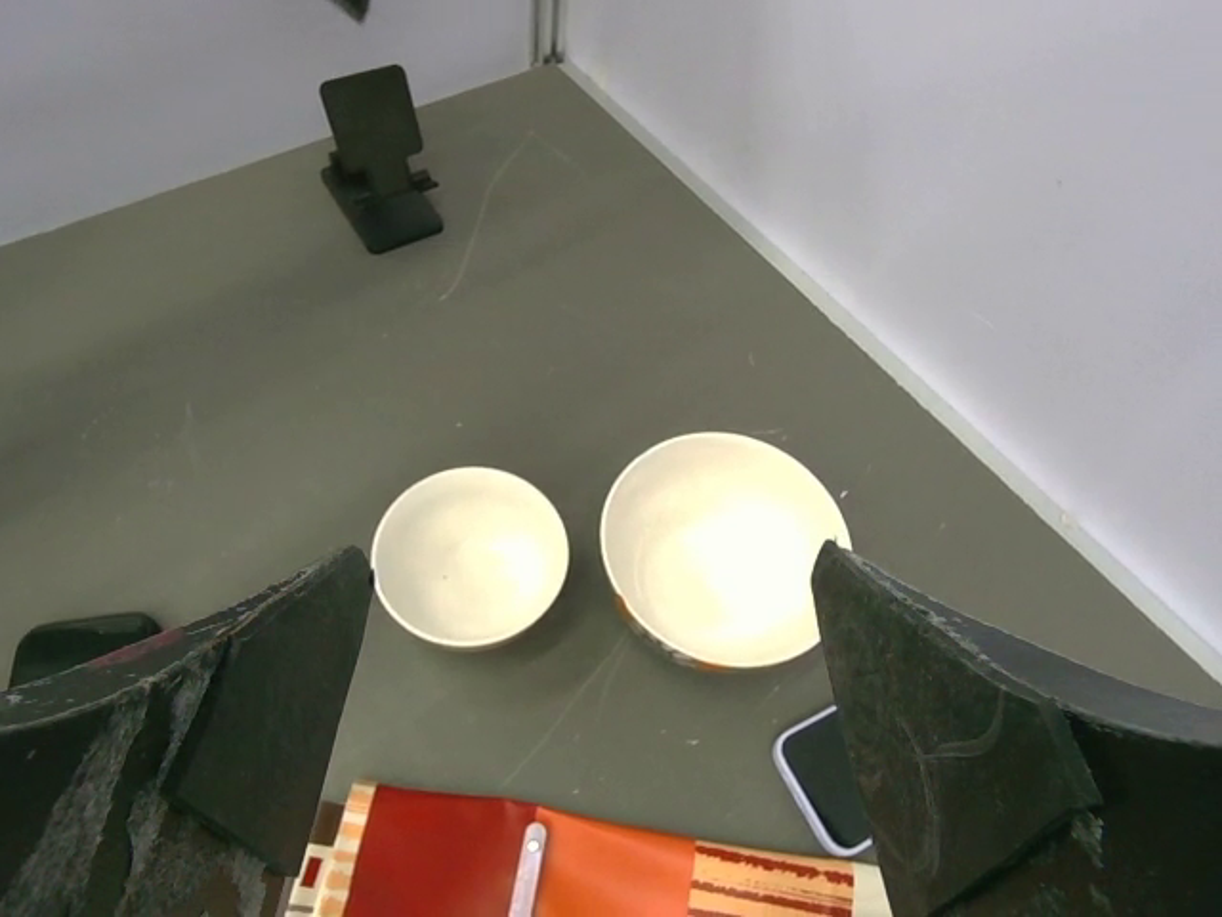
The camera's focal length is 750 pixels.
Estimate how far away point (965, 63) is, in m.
0.498
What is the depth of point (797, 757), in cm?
45.2
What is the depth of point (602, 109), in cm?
77.7
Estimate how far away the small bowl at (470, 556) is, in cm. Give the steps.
Real size ≈ 11.1 cm
Edges: (469, 467), (469, 648)
Size in pixels = 648 - 467 = 181 px
Distance from the camera = focal length * real size / size in pixels = 750 * 11.1 / 181 = 46.0 cm
